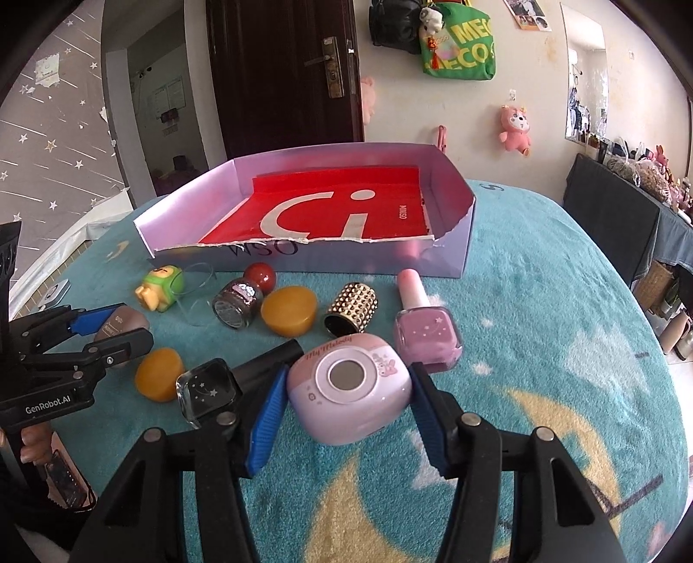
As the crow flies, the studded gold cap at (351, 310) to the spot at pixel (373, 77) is 125 centimeters.
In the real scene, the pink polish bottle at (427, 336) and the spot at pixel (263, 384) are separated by 8 centimeters, point to point.
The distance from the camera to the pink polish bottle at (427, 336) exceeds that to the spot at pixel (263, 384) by 4 centimeters.
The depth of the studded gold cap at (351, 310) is 15 centimeters.
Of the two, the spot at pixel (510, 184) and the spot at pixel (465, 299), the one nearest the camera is the spot at pixel (465, 299).
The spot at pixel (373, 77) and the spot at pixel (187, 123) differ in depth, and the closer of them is the spot at pixel (373, 77).
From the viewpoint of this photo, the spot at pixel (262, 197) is 36 centimeters away.
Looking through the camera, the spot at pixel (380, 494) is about 9 centimeters away.
